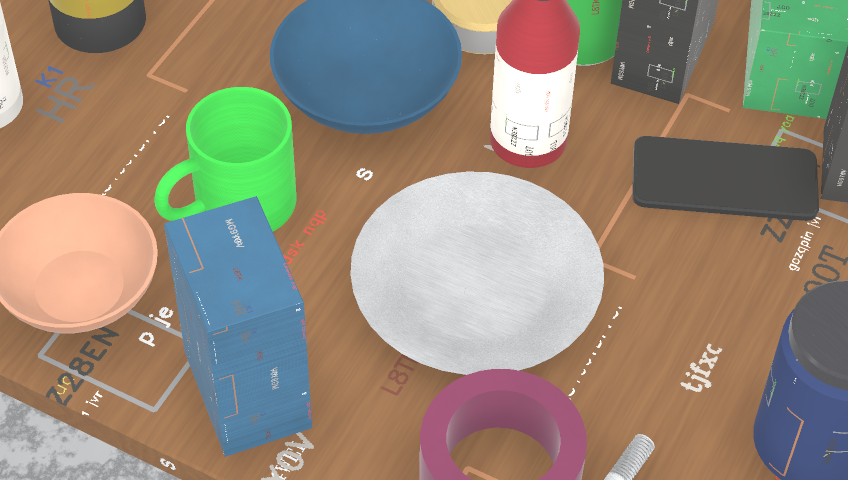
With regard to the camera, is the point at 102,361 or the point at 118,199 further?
the point at 118,199

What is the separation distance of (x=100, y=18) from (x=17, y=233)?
21.3 cm

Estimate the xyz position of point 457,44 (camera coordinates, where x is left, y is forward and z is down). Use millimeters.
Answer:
(-26, 1418, -154)

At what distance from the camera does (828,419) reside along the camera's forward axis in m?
1.151

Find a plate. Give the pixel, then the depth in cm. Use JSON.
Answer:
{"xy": [477, 273], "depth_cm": 133.3}

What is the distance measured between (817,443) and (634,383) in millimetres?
153

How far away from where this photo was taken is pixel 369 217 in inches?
53.88

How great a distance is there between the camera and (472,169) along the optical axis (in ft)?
4.590

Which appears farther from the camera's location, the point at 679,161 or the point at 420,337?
the point at 679,161

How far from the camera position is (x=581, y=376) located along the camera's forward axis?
4.210 ft

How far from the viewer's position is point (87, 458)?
2199mm

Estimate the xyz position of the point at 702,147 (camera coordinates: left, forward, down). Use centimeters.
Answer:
(-21.8, 140.5, -7.2)

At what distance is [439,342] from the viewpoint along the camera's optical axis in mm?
1288

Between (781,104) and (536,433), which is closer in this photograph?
(536,433)

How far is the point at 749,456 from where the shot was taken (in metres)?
1.245

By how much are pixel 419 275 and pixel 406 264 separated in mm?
14

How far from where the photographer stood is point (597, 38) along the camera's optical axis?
4.721 ft

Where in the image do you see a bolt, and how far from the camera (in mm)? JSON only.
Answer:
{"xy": [632, 459], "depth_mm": 1220}

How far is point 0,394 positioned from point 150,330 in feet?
3.333
